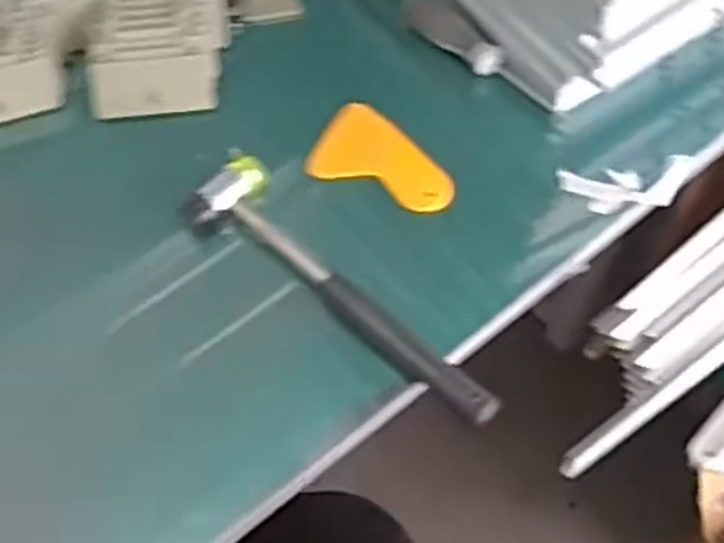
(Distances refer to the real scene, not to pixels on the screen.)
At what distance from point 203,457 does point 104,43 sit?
339 mm

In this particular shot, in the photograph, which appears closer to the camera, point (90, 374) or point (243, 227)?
point (243, 227)

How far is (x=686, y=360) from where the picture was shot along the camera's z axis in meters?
0.743

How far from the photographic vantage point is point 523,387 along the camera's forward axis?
122.5cm

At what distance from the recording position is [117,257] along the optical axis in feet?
3.072

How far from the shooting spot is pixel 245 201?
0.626 metres

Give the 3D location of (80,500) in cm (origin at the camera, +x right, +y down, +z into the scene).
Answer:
(-21.8, 17.7, 71.0)

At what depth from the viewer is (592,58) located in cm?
60.1

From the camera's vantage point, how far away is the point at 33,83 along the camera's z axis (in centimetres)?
65.9

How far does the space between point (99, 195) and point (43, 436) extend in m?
0.295

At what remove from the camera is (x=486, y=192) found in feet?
2.773

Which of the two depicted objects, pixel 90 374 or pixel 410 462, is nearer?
pixel 90 374

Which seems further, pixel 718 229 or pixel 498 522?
pixel 498 522

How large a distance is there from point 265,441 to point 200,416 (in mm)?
58

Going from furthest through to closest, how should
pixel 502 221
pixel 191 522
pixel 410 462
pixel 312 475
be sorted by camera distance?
1. pixel 410 462
2. pixel 502 221
3. pixel 191 522
4. pixel 312 475

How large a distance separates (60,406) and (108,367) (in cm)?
4.8

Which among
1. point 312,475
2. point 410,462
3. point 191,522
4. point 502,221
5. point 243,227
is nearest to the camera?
point 312,475

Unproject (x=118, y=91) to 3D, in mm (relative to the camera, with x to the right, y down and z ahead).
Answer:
(-178, -132, 657)

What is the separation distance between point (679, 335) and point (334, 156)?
327 millimetres

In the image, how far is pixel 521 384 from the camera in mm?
1226

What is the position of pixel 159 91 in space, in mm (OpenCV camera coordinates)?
(-150, -133, 665)

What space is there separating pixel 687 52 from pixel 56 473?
592 millimetres

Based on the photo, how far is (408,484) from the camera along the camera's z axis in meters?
1.139
